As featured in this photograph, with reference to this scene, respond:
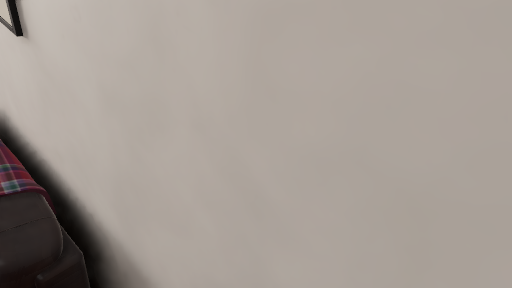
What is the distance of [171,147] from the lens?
2.119ft

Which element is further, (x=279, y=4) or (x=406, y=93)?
(x=279, y=4)

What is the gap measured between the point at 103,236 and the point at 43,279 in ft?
0.671

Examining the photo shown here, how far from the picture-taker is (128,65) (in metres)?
0.636

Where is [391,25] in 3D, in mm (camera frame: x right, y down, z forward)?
(122, -106, 308)

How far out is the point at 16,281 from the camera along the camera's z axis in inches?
38.82

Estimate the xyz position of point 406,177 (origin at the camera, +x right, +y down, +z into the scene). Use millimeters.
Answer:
(155, 35, 354)

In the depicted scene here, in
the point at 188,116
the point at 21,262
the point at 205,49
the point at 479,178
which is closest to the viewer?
the point at 479,178

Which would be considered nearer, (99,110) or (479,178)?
(479,178)

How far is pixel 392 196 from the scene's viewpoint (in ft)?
1.226

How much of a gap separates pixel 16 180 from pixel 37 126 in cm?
19.4

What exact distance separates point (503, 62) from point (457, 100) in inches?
1.72

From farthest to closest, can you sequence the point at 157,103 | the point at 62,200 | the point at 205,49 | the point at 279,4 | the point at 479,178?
the point at 62,200 → the point at 157,103 → the point at 205,49 → the point at 279,4 → the point at 479,178

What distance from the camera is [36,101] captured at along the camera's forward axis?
1.094 m

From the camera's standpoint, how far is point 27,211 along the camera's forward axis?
1060mm

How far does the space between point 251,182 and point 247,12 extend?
246mm

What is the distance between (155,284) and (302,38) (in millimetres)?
892

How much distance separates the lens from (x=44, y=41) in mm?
860

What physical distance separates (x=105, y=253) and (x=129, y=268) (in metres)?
0.182

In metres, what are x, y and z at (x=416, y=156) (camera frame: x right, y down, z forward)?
(0.158, 0.012, 0.339)

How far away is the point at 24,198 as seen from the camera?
43.03 inches

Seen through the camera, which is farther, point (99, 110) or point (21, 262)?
point (21, 262)

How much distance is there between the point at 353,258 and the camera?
1.465 feet
